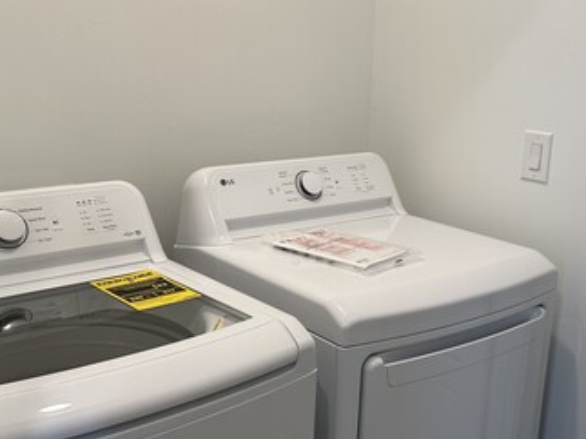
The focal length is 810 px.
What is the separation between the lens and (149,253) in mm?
1759

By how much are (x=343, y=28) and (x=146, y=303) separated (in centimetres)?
110

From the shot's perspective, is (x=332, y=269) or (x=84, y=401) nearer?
(x=84, y=401)

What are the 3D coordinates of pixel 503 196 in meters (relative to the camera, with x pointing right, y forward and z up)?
(0.53, 2.04, 0.06)

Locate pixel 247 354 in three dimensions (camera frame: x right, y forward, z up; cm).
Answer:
(-7, 132, -22)

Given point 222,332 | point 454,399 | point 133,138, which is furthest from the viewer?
point 133,138

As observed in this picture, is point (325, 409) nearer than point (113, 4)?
Yes

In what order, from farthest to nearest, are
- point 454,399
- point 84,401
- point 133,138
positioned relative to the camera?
1. point 133,138
2. point 454,399
3. point 84,401

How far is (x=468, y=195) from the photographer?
2.13 metres

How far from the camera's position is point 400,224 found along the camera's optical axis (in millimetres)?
2059

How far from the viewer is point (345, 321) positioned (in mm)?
1445

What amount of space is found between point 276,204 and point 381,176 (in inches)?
14.5

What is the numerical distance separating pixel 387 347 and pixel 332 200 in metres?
0.62

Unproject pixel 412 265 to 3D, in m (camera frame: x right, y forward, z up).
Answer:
(0.25, 1.69, -0.10)

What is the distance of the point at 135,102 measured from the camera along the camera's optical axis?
194 cm

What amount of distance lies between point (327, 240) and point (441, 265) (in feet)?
0.93

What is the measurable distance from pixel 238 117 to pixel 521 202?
75 centimetres

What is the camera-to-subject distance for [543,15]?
1888 mm

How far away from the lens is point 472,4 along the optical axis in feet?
6.69

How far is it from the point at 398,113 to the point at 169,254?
0.78 metres

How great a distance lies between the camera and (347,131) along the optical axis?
2359mm

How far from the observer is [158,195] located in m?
2.02

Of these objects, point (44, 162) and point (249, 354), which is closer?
point (249, 354)
